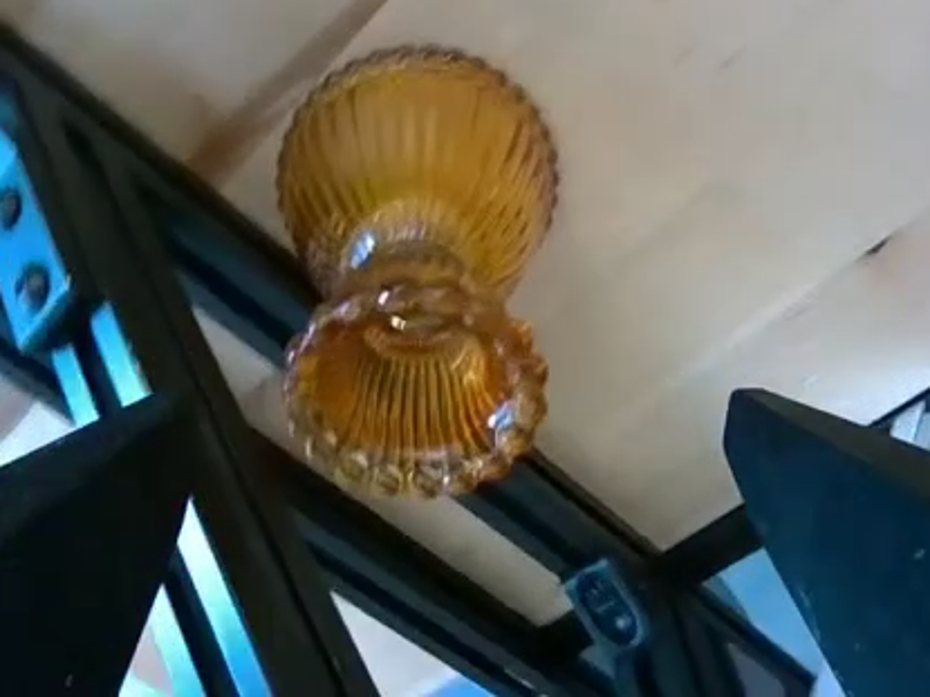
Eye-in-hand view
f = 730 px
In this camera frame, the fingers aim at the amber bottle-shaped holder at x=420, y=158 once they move up.
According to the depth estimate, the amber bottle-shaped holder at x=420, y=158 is 15.8 cm from the camera.
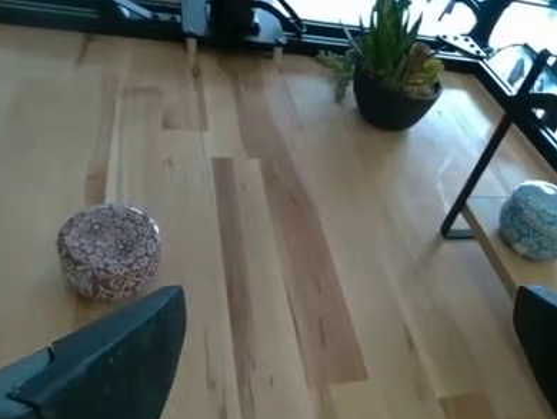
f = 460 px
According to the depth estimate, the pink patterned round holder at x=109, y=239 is 29.6 cm from the camera.
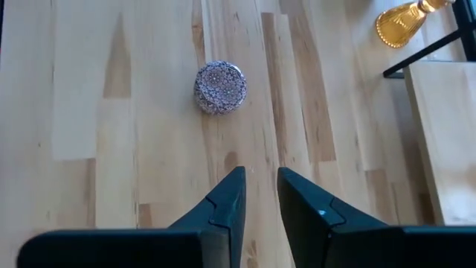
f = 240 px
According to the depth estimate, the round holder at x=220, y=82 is 28.3 cm from the camera.
